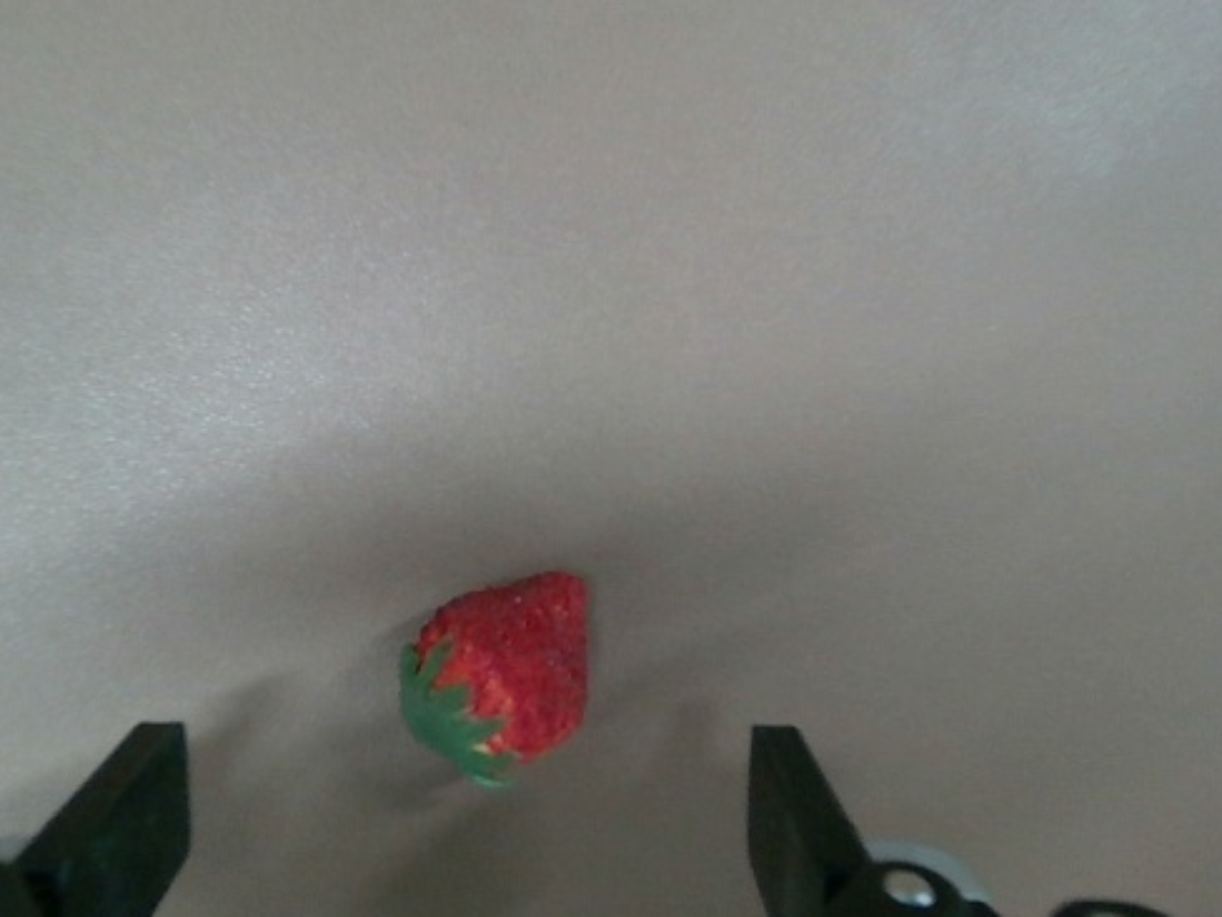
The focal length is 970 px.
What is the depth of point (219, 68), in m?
0.186
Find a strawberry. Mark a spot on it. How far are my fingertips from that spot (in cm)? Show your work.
Where the fingertips would meet: pixel (470, 748), depth ≈ 16.4 cm
Strawberry: pixel (499, 665), depth ≈ 17.5 cm
Ahead = object depth - fingertip depth = 17.5 - 16.4 = 1.1 cm
Right of the fingertips ≈ 0.5 cm
Down from the fingertips ≈ -1.1 cm
Total distance = √(ahead² + right² + down²) = √(1.1² + 0.5² + (-1.1)²) = 1.6 cm
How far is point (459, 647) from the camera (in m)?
0.176
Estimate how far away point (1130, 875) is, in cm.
20.1
